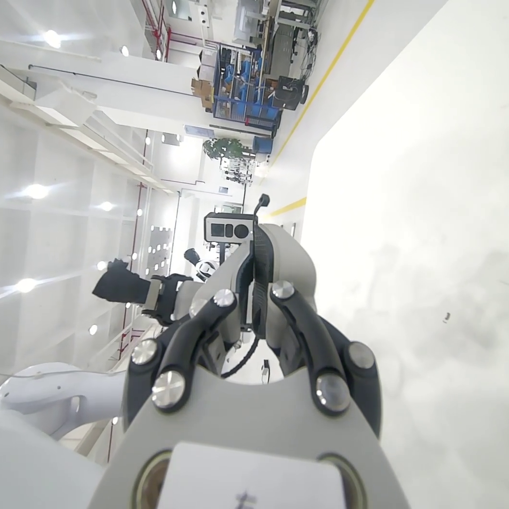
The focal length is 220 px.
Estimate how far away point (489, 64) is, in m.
0.21
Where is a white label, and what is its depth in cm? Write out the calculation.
Pixel: (258, 475)
Endpoints: (166, 475), (341, 475)
Apparent size = 341 - 166 = 175 px
Real size ≈ 3.4 cm
Depth = focal length * real size / apparent size = 220 * 3.4 / 175 = 4.3 cm
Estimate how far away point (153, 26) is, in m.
5.74
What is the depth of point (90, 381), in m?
0.42
